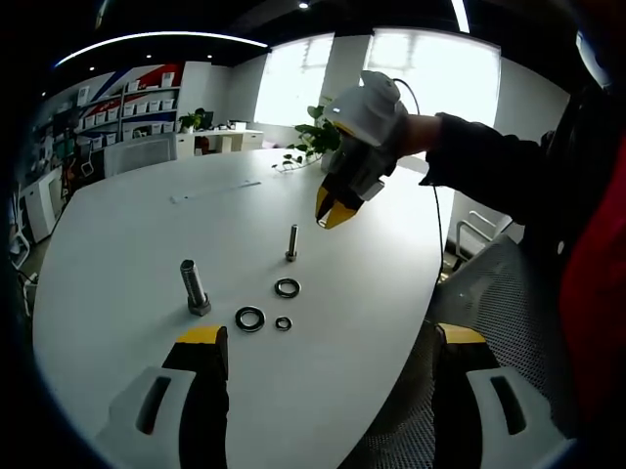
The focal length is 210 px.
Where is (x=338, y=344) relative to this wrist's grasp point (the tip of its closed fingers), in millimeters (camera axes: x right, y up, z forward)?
(14, -60, 95)

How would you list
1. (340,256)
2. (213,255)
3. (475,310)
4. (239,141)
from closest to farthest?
1. (475,310)
2. (213,255)
3. (340,256)
4. (239,141)

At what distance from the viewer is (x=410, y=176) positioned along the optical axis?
1453 mm

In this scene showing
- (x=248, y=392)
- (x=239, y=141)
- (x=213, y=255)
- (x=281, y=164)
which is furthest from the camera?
(x=239, y=141)

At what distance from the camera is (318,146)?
82.4cm

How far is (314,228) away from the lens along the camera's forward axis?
0.44 metres

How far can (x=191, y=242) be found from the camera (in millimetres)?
308

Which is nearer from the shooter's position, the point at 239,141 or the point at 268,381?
the point at 268,381

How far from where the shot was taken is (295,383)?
16.2 cm

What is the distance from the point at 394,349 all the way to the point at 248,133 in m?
3.24

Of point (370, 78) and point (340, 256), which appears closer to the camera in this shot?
point (370, 78)

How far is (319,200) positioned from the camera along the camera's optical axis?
28.1 centimetres

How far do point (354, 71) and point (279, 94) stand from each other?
1.62 meters

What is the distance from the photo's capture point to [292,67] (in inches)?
108.58

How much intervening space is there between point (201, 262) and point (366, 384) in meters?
0.28

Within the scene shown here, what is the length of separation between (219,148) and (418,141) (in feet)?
11.46

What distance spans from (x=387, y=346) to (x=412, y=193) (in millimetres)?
865

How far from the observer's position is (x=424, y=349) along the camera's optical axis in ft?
0.70

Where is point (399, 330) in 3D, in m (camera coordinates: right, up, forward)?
(0.099, -0.120, 0.239)

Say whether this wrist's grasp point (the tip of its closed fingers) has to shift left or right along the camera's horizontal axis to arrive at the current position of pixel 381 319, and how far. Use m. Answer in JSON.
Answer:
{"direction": "right", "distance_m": 0.074}

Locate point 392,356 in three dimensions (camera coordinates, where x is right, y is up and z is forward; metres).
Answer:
(0.080, -0.136, 0.203)

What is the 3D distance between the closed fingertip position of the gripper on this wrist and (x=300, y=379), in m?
0.10

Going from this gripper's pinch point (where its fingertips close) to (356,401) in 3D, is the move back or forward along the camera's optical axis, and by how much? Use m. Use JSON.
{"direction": "forward", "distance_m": 0.037}

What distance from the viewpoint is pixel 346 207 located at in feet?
0.82

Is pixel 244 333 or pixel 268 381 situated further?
pixel 244 333

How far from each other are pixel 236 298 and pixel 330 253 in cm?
18.3

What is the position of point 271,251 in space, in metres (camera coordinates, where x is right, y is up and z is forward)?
(-0.087, -0.021, 0.337)
